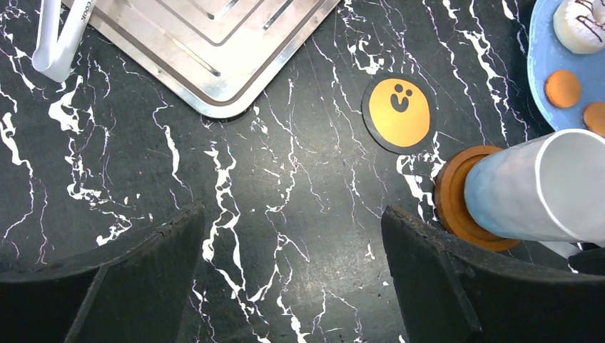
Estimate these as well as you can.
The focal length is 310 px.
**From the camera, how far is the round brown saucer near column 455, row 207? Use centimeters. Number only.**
30.9

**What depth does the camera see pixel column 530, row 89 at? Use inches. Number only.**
12.7

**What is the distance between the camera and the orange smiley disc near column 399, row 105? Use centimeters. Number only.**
32.9

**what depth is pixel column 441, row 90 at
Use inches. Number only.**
13.3

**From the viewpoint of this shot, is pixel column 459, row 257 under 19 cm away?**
yep

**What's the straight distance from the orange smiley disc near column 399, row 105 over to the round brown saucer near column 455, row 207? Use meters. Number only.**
0.120

